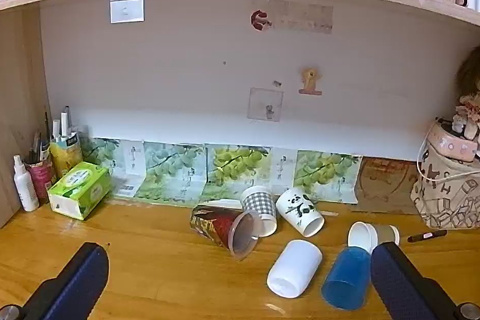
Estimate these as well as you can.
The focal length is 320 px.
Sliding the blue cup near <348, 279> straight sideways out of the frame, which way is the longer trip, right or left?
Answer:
left
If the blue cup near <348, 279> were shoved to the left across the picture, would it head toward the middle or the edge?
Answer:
the middle
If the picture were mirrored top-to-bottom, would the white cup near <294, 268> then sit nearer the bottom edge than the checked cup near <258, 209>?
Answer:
no
